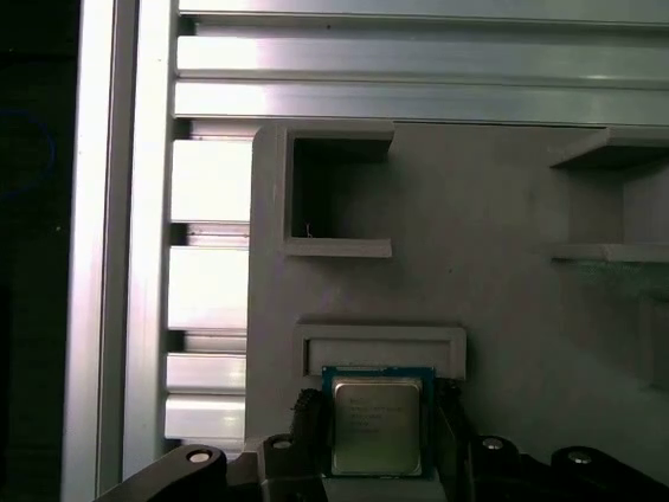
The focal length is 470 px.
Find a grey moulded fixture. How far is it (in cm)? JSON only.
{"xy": [649, 199], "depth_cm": 15.4}
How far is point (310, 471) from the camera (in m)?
0.099
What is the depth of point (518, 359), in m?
0.168
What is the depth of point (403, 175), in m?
0.171
